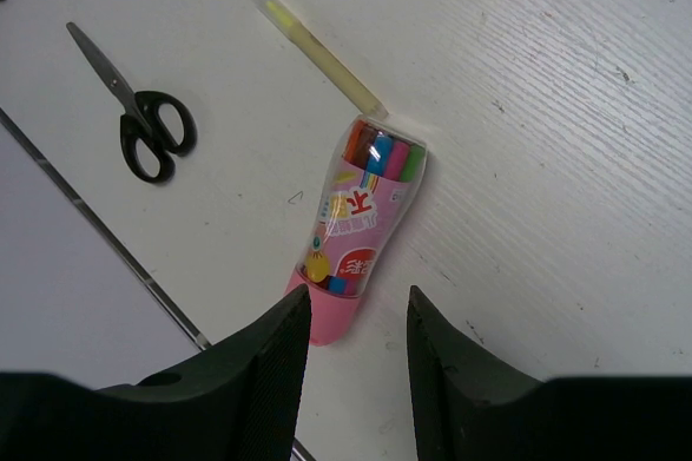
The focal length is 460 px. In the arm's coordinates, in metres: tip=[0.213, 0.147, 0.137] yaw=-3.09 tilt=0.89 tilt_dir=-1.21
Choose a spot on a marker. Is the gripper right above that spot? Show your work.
Marker: pixel (381, 149)
Spot straight below the gripper: (445, 262)
Error right in the picture ≈ -0.024 m
Error up in the picture ≈ 0.059 m
Picture right, in the arm's axes = (cos(yaw), sin(yaw)) = (cos(-3.09), sin(-3.09)) = (-0.999, -0.052)
Picture up, in the arm's axes = (-sin(yaw), cos(yaw)) = (0.052, -0.999)
Move = error right × picture right + error up × picture up = -0.024 × (-0.999, -0.052) + 0.059 × (0.052, -0.999) = (0.027, -0.058) m
Target = tip + move = (0.213, 0.147) + (0.027, -0.058) = (0.240, 0.089) m
Distance to move = √(0.027² + (-0.058)²) = 0.064 m
Lined up (within 0.02 m)? 0.064 ≥ 0.02, so no
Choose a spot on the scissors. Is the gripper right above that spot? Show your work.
Scissors: pixel (143, 124)
Spot straight below the gripper: (445, 262)
Error right in the picture ≈ -0.223 m
Error up in the picture ≈ 0.093 m
Picture right, in the arm's axes = (cos(yaw), sin(yaw)) = (cos(-3.09), sin(-3.09)) = (-0.999, -0.052)
Picture up, in the arm's axes = (-sin(yaw), cos(yaw)) = (0.052, -0.999)
Move = error right × picture right + error up × picture up = -0.223 × (-0.999, -0.052) + 0.093 × (0.052, -0.999) = (0.228, -0.081) m
Target = tip + move = (0.213, 0.147) + (0.228, -0.081) = (0.441, 0.066) m
Distance to move = √(0.228² + (-0.081)²) = 0.242 m
Lined up (within 0.02 m)? 0.242 ≥ 0.02, so no
